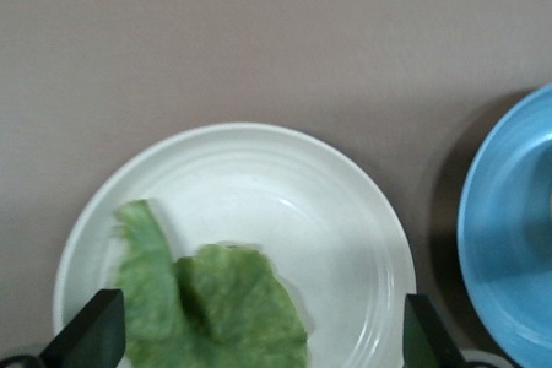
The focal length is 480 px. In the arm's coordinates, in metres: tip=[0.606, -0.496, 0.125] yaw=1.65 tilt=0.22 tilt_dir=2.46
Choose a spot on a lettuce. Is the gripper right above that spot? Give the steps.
Lettuce: pixel (211, 340)
Where the gripper would land: (248, 257)
Offset right in the image ≈ -0.022 m
Offset up in the image ≈ -0.044 m
Image right, in the arm's axes = (cos(yaw), sin(yaw)) = (cos(1.65), sin(1.65)) = (-0.079, 0.997)
Image up, in the arm's axes = (-sin(yaw), cos(yaw)) = (-0.997, -0.079)
Move = offset right × image right + offset up × image up = -0.022 × (-0.079, 0.997) + (-0.044) × (-0.997, -0.079) = (0.046, -0.018) m
Goal = tip + move = (0.606, -0.496) + (0.046, -0.018) = (0.652, -0.514) m
Length of the move = √(0.046² + (-0.018)²) = 0.049 m
Lined up (within 0.02 m)? 0.049 ≥ 0.02, so no
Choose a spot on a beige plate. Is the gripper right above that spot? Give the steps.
Beige plate: pixel (303, 193)
Where the gripper would land: (248, 257)
Offset right in the image ≈ 0.033 m
Offset up in the image ≈ 0.037 m
Image right, in the arm's axes = (cos(yaw), sin(yaw)) = (cos(1.65), sin(1.65)) = (-0.079, 0.997)
Image up, in the arm's axes = (-sin(yaw), cos(yaw)) = (-0.997, -0.079)
Move = offset right × image right + offset up × image up = 0.033 × (-0.079, 0.997) + 0.037 × (-0.997, -0.079) = (-0.039, 0.030) m
Goal = tip + move = (0.606, -0.496) + (-0.039, 0.030) = (0.567, -0.466) m
Length of the move = √((-0.039)² + 0.030²) = 0.049 m
Lined up (within 0.02 m)? 0.049 ≥ 0.02, so no
